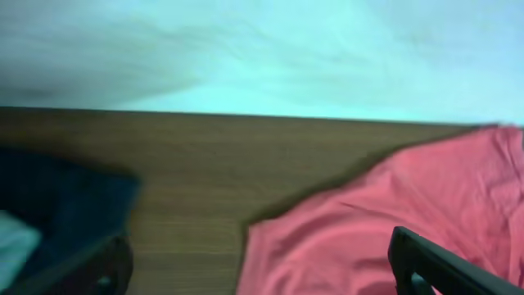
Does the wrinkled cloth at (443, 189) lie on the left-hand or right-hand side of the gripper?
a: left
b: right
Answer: b
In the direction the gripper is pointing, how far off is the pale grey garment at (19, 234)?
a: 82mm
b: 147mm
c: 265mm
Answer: a
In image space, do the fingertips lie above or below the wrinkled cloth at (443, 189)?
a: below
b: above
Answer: a
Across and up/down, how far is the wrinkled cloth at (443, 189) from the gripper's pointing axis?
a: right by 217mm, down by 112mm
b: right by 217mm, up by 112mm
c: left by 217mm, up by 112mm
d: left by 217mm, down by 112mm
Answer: a
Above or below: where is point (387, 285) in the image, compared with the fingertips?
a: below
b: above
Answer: a
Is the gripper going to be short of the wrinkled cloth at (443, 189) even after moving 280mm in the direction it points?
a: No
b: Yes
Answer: a
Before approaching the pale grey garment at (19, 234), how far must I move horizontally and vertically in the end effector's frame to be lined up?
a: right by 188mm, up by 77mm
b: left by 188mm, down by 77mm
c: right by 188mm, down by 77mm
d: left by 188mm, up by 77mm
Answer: b
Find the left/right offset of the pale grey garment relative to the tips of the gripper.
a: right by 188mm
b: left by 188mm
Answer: b
